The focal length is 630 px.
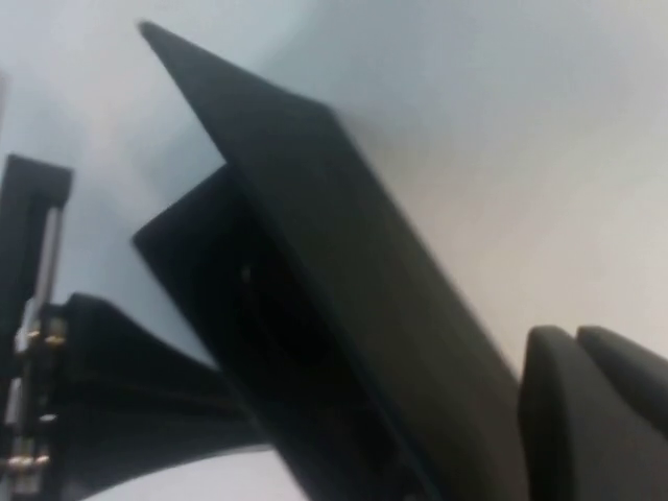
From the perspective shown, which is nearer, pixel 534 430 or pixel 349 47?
pixel 534 430

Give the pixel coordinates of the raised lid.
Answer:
(344, 262)

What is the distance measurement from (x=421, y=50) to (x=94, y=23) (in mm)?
124

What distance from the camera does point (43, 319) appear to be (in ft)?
0.593

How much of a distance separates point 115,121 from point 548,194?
157mm

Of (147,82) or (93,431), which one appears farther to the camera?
(147,82)

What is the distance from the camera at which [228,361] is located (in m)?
0.189

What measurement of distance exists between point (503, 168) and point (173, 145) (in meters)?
0.116

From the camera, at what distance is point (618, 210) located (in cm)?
18.9

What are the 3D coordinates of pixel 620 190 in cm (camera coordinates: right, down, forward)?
(8.5, -2.2, 18.8)

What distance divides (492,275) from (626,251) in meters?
0.040

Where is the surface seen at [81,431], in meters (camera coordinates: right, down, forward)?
(-0.067, 0.045, 0.170)

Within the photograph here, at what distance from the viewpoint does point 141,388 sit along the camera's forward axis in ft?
0.602

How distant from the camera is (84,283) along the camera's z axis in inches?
9.86

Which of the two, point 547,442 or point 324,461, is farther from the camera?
point 324,461

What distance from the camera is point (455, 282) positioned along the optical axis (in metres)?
0.208

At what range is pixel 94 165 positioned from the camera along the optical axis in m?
0.243

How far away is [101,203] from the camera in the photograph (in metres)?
0.243
